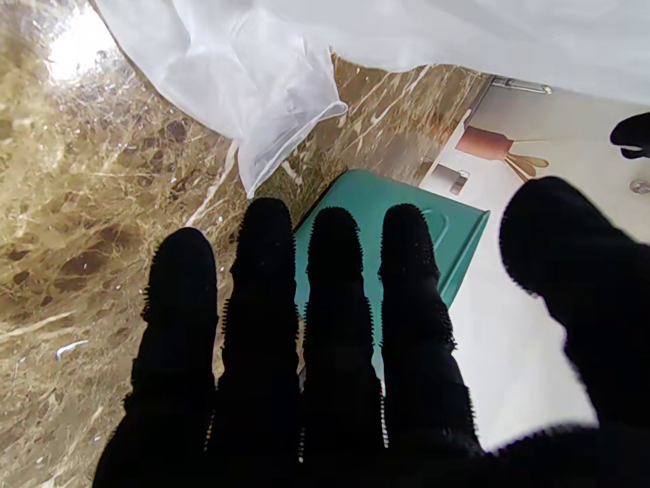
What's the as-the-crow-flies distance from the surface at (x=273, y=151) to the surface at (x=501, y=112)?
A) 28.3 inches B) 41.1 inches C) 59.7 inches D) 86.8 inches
A) 28.3 inches

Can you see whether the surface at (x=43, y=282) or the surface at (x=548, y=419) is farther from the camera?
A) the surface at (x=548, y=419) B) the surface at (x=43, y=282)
A) the surface at (x=548, y=419)

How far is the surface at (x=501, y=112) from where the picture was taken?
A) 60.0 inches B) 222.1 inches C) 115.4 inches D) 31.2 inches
D) 31.2 inches

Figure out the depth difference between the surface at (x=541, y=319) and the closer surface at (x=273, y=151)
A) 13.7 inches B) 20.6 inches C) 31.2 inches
A) 13.7 inches

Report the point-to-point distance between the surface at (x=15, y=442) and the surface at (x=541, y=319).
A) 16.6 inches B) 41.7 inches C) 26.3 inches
C) 26.3 inches

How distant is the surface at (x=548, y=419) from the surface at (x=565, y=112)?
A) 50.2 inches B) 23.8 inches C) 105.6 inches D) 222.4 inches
B) 23.8 inches

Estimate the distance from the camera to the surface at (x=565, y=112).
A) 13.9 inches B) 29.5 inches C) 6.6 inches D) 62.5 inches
B) 29.5 inches

